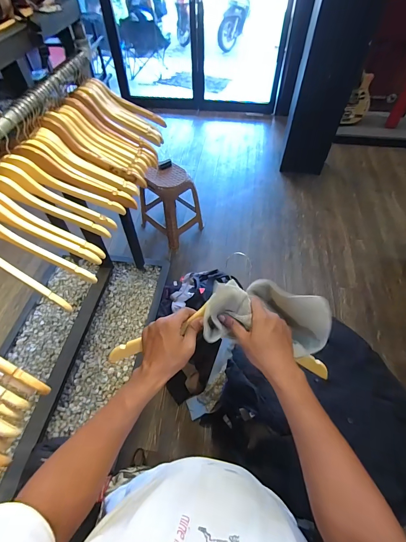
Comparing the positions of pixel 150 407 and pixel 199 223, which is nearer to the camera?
pixel 150 407

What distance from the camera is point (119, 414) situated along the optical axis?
0.415 meters

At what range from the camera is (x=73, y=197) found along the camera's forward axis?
664 millimetres

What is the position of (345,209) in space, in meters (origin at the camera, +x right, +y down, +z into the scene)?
(1.144, -0.496, 2.222)

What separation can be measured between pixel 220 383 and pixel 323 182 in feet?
6.396

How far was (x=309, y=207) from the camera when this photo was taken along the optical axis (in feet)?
7.344

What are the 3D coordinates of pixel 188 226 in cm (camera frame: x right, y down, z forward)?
(-10.5, -33.2, 208.1)

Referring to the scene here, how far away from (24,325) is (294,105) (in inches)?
98.27

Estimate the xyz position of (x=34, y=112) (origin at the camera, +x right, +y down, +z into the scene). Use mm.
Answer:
(-382, -360, 629)

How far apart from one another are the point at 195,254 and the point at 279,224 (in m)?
0.701

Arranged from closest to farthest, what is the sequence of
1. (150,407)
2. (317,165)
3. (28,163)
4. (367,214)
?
(28,163)
(150,407)
(367,214)
(317,165)

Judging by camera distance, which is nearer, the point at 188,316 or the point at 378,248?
the point at 188,316

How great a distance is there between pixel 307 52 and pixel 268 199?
3.390ft

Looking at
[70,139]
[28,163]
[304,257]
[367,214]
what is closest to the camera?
[28,163]

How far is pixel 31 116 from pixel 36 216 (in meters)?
0.231

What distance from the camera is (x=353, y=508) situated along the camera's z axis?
0.334m

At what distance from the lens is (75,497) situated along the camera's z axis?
0.368 meters

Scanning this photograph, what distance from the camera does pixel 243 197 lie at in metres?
2.302

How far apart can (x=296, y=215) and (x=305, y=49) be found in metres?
1.178

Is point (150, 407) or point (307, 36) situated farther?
point (307, 36)

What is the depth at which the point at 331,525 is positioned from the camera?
0.342 metres

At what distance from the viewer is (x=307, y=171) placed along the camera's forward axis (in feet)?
8.108

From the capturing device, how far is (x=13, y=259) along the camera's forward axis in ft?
6.303
